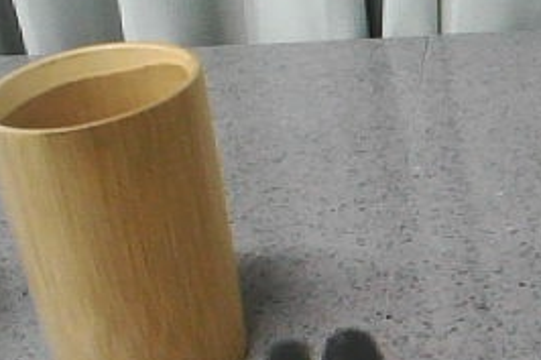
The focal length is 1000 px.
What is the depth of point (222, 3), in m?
0.779
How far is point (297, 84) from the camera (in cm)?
67.1
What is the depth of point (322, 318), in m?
0.435
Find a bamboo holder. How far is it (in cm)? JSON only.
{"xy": [98, 133], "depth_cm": 33.4}
